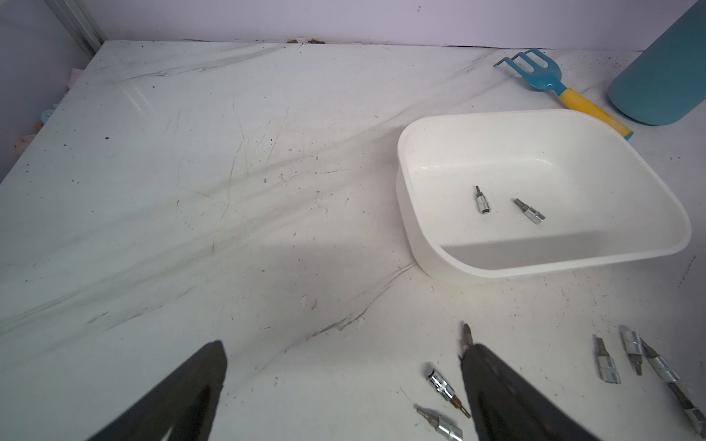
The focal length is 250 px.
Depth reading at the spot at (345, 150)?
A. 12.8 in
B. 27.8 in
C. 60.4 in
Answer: A
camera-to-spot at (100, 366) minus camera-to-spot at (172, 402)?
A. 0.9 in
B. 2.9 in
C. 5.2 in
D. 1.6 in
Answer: C
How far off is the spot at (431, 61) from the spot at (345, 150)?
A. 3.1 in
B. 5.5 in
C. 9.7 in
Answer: C
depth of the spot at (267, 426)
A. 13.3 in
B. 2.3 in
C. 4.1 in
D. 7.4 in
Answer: D
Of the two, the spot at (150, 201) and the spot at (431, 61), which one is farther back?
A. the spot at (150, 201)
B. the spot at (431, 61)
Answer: B
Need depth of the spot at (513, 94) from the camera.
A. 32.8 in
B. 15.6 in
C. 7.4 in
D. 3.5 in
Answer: B
